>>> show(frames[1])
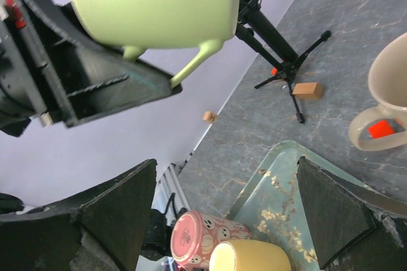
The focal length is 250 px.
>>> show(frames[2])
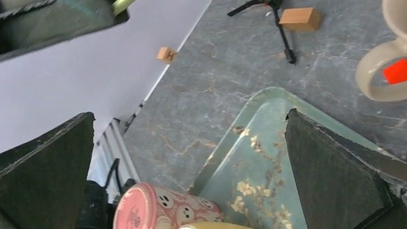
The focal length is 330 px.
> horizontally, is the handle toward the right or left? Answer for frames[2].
Right.
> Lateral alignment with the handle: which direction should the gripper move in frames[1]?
Right.
